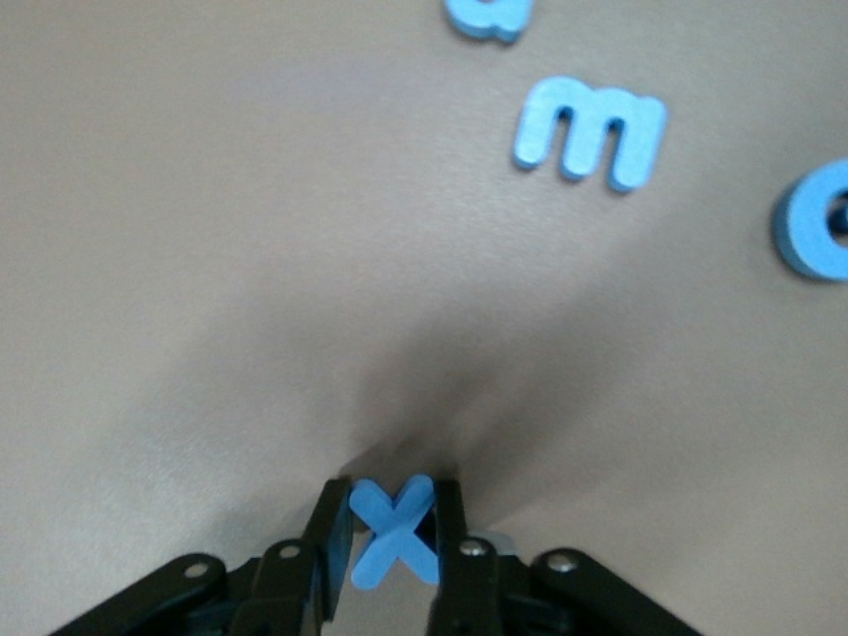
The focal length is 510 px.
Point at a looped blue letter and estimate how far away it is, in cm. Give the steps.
Location: (493, 20)
Endpoints: (452, 21), (528, 21)
Apparent span = 528 - 452 = 76 px
Physical span ≈ 2.0 cm
Depth = focal length · physical span / apparent span = 510 · 2.0 / 76 = 13.4 cm
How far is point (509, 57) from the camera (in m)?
0.142
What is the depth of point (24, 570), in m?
0.167
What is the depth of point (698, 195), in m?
0.142
